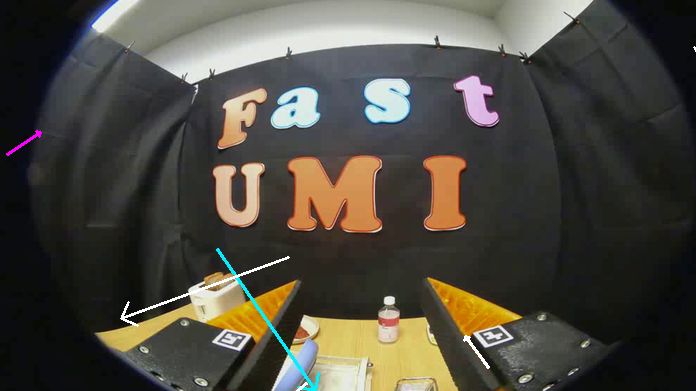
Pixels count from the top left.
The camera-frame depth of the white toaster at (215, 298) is 52 centimeters.
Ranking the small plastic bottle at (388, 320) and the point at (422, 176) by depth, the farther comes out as the point at (422, 176).
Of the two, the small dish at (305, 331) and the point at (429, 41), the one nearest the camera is the small dish at (305, 331).
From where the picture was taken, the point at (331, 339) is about 55 centimeters away.
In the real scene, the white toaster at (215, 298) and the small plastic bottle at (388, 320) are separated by 48 centimeters, point to point.
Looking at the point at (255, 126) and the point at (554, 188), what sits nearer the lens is the point at (554, 188).
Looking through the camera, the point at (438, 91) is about 78 centimeters away.
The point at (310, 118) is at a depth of 86 centimeters.
